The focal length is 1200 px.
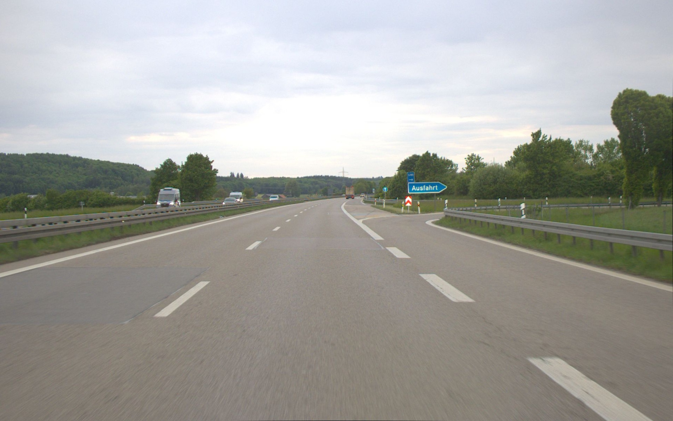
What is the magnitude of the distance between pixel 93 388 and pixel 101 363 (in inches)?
52.4

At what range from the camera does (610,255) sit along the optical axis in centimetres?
2713

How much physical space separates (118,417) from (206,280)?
12.9m

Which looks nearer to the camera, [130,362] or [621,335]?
[130,362]

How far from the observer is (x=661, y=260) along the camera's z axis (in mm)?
23819

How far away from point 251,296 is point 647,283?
7.20 m

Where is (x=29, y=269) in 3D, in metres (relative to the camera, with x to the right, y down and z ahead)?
(-6.12, 1.26, 24.14)

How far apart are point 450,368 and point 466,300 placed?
22.5ft

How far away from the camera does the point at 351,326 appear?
45.9ft

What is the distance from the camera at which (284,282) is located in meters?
20.6

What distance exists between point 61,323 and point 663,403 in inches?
303

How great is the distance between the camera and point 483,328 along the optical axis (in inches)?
541

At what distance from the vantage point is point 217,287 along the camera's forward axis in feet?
63.5

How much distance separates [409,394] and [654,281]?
43.6ft

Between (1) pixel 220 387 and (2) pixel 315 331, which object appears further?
(2) pixel 315 331

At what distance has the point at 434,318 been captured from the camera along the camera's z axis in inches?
587

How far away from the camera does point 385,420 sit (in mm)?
8123

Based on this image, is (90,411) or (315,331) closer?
(90,411)

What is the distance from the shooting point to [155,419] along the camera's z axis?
8.17m

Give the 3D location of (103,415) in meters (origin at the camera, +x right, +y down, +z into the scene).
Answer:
(-1.59, 1.43, 8.28)

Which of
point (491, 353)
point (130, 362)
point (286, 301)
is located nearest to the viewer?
point (130, 362)

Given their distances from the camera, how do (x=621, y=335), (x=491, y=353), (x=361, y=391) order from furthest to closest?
1. (x=621, y=335)
2. (x=491, y=353)
3. (x=361, y=391)

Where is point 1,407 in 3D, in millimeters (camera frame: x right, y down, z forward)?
(-2368, 1424, 8556)
